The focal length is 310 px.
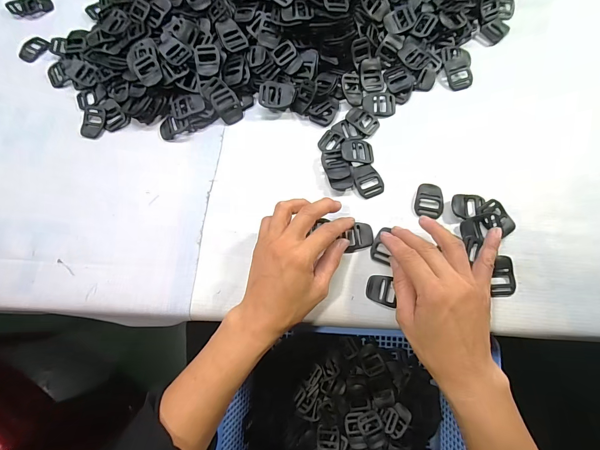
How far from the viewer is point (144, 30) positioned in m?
0.38

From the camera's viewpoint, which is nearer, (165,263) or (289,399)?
(165,263)

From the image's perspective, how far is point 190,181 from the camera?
1.141 feet

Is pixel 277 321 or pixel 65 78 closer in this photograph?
pixel 277 321

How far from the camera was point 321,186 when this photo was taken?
33.8 centimetres

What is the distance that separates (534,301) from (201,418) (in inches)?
12.76

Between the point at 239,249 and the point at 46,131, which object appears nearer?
the point at 239,249

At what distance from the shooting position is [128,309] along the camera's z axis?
12.20 inches

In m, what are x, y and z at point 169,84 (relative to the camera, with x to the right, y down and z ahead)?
(-0.155, -0.167, 0.363)

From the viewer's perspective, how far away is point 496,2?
1.294ft

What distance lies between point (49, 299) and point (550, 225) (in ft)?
1.74

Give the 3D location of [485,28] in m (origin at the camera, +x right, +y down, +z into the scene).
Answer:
(0.239, -0.253, 0.394)

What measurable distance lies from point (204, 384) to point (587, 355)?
709 millimetres

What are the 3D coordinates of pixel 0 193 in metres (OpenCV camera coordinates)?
(-0.342, -0.036, 0.349)

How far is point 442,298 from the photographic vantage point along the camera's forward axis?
0.24 m

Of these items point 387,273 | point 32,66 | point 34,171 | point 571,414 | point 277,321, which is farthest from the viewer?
point 571,414

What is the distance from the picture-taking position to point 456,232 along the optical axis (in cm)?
31.8

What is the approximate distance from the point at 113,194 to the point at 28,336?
92.1 centimetres

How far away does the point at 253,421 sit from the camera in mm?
411

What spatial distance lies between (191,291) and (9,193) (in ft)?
0.81

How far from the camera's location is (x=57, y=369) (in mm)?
1029

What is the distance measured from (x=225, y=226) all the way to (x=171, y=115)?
15.4 cm

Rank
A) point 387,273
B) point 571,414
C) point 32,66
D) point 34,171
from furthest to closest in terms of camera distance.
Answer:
point 571,414 → point 32,66 → point 34,171 → point 387,273
